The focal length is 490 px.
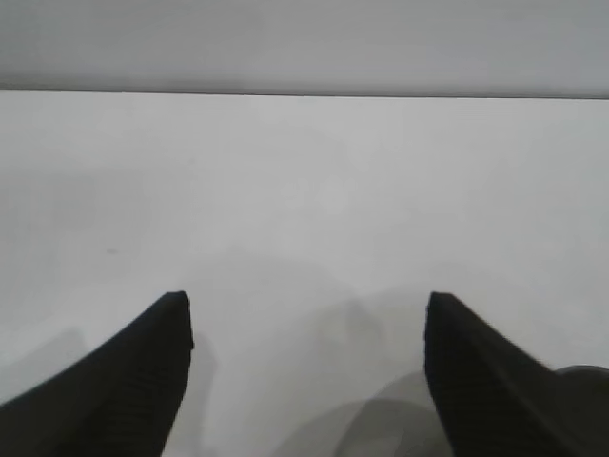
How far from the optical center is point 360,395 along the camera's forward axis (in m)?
0.283

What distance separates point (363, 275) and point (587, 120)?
0.437 m

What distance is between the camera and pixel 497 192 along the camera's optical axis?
439 mm

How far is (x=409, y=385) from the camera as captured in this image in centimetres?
30.4

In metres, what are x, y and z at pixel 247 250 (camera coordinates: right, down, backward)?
(-0.036, 0.021, -0.284)

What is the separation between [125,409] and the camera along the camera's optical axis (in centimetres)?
8.3

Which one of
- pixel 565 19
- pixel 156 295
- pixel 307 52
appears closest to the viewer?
pixel 156 295

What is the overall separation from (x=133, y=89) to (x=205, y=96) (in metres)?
0.060

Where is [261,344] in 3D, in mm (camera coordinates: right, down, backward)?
(-27, 69, -265)

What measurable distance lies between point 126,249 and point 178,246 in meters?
0.027

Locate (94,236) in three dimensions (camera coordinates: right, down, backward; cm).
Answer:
(-10.7, 1.1, -24.4)

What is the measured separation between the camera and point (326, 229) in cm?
32.0

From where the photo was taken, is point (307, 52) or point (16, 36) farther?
point (307, 52)

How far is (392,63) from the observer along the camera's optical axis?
0.425m

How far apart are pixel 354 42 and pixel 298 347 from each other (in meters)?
0.238

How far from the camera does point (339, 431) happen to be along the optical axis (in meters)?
0.268

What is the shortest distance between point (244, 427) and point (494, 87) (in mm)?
437

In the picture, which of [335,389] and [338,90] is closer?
[335,389]

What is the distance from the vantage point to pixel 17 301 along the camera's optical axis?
0.216 metres

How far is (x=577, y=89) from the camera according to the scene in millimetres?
603

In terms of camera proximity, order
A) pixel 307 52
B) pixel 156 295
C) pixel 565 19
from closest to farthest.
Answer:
1. pixel 156 295
2. pixel 307 52
3. pixel 565 19

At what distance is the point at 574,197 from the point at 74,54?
18.36 inches

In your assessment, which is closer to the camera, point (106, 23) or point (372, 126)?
point (106, 23)
